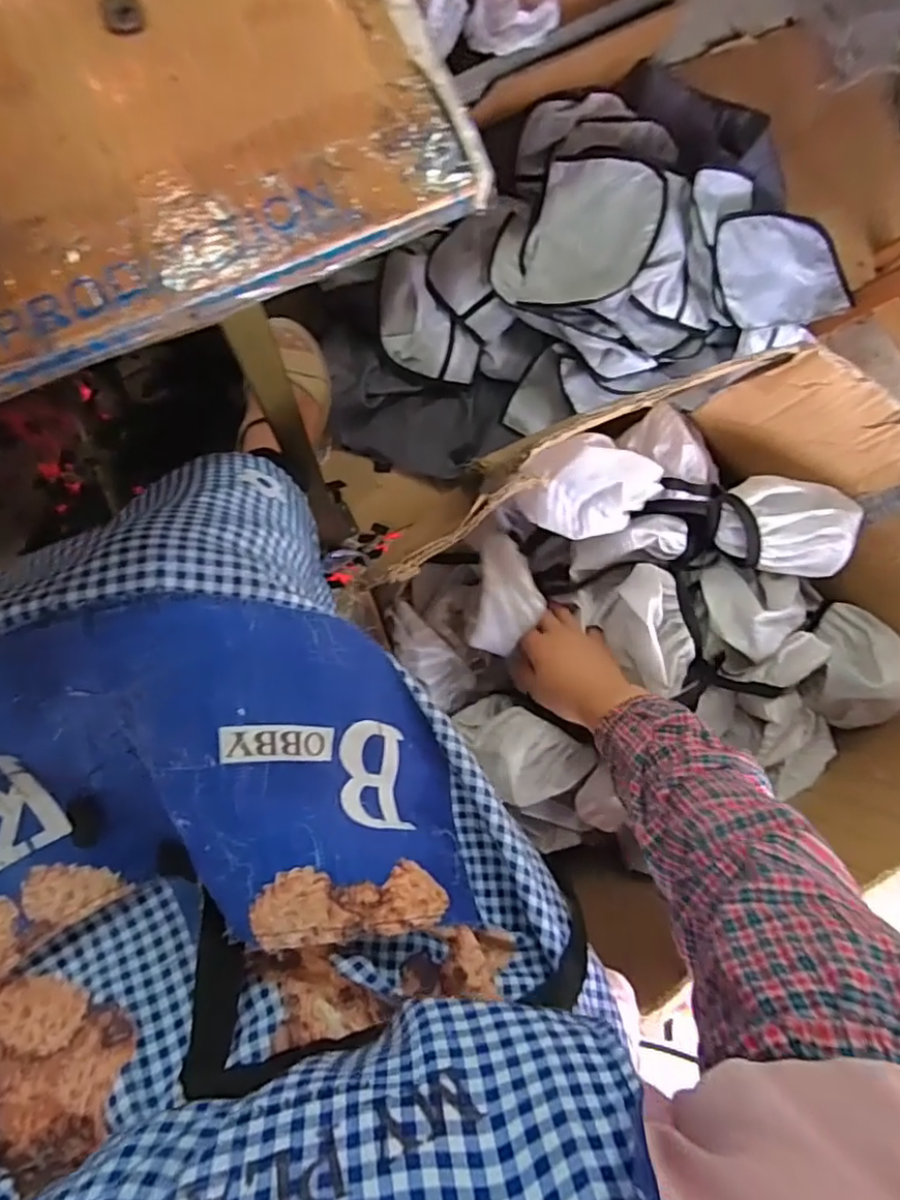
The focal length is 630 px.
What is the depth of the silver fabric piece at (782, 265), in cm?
92.4
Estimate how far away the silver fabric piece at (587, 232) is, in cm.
85.8
